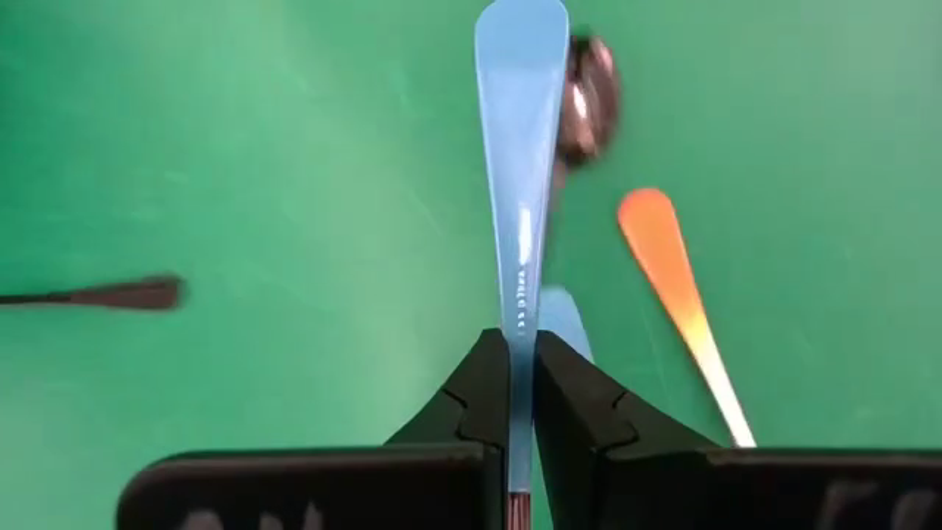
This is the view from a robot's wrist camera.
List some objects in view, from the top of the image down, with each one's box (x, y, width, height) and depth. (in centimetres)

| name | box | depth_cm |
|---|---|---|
| dark brown utensil | [556, 35, 65, 136] | 18.5 |
| orange handled utensil | [618, 188, 137, 260] | 19.1 |
| dark brown utensil | [0, 275, 184, 36] | 21.6 |

